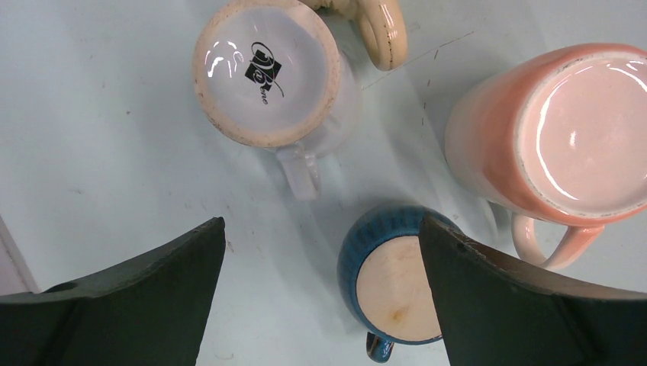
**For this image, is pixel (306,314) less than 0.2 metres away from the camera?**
no

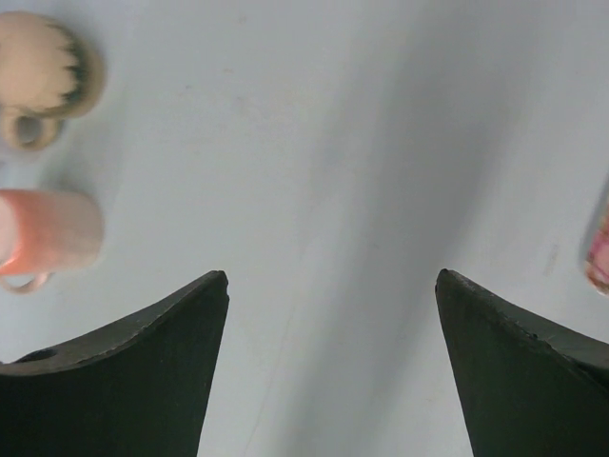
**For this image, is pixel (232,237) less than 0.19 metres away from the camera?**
no

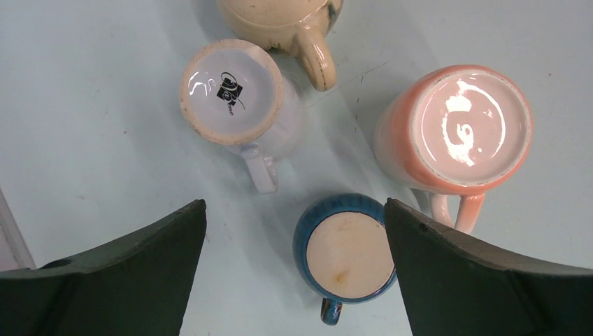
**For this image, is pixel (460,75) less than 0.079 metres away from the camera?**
no

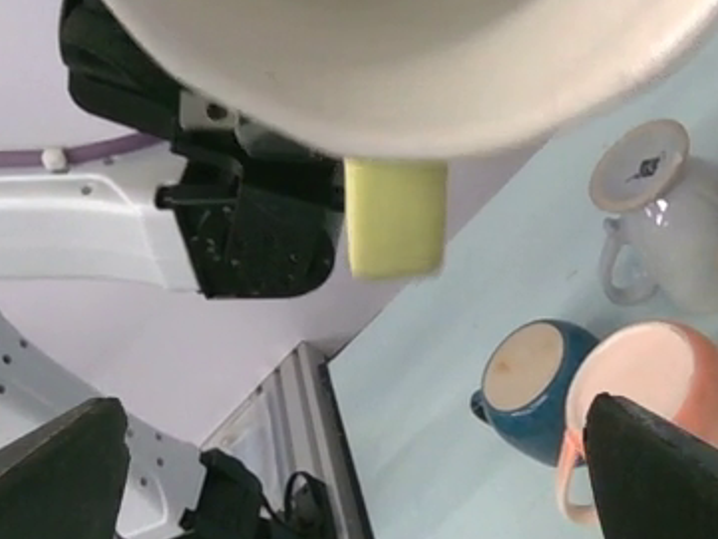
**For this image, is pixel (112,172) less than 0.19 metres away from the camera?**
no

